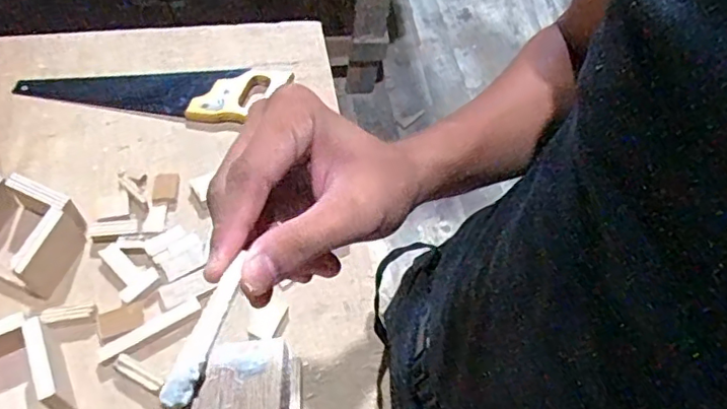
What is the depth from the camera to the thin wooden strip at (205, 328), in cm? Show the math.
Edges: (245, 252), (164, 408)
Physical span across the view: about 7.1 cm
Span in the image = sqrt((245 - 164)^2 + (408 - 252)^2) = 176 px
Focal length: about 590 px
Distance from the camera = focal length * physical span / span in the image = 590 * 7.1 / 176 = 23.8 cm
